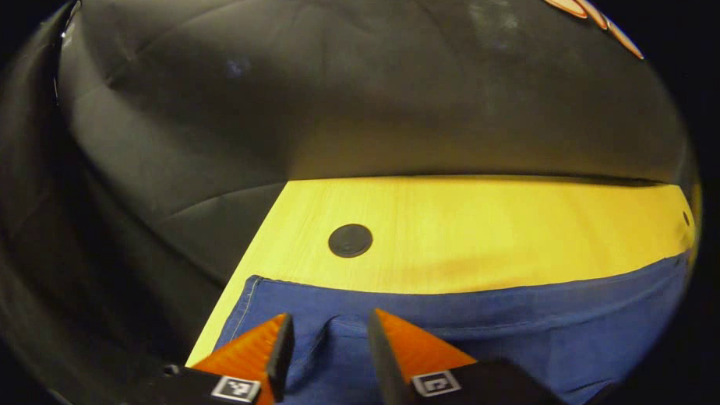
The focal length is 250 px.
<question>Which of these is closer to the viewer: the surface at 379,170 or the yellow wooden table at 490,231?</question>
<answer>the yellow wooden table at 490,231</answer>
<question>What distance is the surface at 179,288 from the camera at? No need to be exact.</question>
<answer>465 mm</answer>
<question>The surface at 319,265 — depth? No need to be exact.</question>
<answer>274 mm</answer>
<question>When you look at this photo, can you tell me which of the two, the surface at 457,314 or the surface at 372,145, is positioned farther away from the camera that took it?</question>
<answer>the surface at 372,145</answer>
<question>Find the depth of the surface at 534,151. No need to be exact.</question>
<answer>291 mm</answer>
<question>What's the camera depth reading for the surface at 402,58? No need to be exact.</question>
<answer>235 mm</answer>
